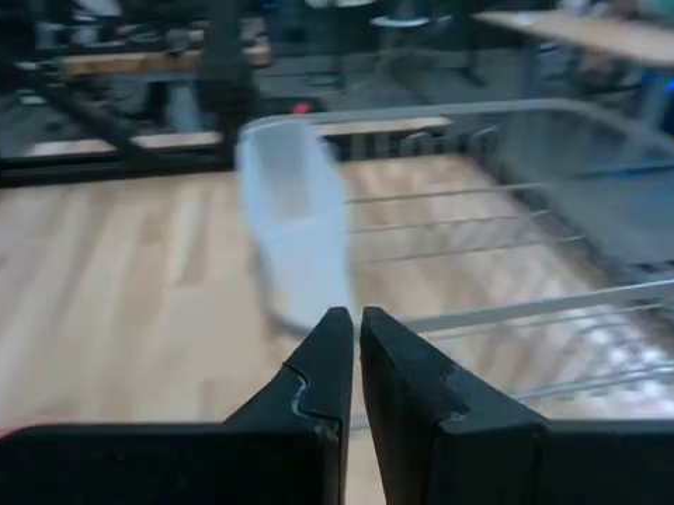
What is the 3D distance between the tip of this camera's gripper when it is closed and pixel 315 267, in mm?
177

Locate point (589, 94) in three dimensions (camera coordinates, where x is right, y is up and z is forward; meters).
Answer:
(2.014, 1.263, 3.669)

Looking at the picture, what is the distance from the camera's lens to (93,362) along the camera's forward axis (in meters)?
0.366

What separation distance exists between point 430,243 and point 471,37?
3869 mm

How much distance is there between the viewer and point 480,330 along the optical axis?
0.403 metres

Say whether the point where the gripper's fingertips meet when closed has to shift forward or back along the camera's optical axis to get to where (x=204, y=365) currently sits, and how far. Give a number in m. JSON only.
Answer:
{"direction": "forward", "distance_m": 0.257}

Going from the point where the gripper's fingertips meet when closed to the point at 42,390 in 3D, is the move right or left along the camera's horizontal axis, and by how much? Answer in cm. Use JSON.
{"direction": "left", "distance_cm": 23.4}

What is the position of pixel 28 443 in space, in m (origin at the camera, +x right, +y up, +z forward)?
(-0.023, -0.014, 0.033)

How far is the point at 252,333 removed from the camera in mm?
398

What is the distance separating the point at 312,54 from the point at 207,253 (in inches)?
154.04

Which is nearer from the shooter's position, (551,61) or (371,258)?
(371,258)

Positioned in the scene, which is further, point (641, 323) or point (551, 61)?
point (551, 61)

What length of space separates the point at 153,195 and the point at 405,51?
364.9cm

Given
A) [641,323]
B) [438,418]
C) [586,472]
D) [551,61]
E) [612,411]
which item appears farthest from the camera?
[551,61]

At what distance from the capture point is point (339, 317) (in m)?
0.098

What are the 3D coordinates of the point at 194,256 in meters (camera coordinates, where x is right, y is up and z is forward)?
(-0.157, -0.004, 0.498)

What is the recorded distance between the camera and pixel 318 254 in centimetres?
28.1

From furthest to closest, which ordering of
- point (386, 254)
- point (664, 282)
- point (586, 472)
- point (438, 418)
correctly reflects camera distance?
point (386, 254)
point (664, 282)
point (438, 418)
point (586, 472)

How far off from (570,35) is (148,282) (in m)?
2.906

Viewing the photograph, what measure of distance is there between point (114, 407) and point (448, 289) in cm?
30.8

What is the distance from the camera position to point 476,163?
2.345 ft

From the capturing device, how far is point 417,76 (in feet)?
13.413

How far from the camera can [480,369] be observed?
0.364 m

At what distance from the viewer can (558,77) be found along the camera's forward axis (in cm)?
380.0

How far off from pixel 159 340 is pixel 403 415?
0.362m

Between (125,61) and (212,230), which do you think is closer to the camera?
(212,230)

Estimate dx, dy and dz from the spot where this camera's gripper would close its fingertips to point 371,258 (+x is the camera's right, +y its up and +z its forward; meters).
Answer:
(0.029, 0.011, 0.382)
